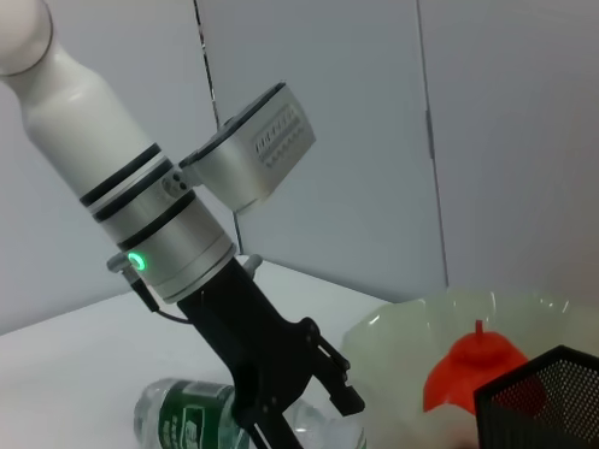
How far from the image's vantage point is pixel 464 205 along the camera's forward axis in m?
0.700

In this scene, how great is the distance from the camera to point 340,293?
87.2 centimetres

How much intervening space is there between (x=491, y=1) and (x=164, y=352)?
472mm

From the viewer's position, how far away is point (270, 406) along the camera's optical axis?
1.425 feet

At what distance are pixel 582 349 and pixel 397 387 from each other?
0.147 meters

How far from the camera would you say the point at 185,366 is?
2.423ft

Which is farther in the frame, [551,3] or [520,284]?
[520,284]

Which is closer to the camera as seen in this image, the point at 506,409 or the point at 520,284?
the point at 506,409

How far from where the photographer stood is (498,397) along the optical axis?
0.400 metres

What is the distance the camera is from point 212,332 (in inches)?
17.33

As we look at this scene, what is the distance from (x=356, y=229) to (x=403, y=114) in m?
0.168

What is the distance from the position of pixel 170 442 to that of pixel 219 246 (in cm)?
17.6

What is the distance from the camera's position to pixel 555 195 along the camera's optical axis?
61.2 centimetres

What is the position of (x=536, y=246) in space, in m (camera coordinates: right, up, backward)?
(0.206, -0.019, -0.642)

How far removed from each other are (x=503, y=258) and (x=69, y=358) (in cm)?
47.1

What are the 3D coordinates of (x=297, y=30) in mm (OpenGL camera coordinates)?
(-3, 221, -829)

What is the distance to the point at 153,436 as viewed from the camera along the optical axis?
1.771ft

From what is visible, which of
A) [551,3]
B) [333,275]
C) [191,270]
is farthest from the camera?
[333,275]

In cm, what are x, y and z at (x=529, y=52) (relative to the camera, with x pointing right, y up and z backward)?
(18.5, 13.9, -59.3)

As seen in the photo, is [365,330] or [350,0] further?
[350,0]

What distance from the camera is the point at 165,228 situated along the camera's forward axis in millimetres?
420

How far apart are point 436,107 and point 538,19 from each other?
0.137 m

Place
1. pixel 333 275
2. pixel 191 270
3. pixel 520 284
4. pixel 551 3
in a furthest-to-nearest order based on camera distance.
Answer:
pixel 333 275, pixel 520 284, pixel 551 3, pixel 191 270
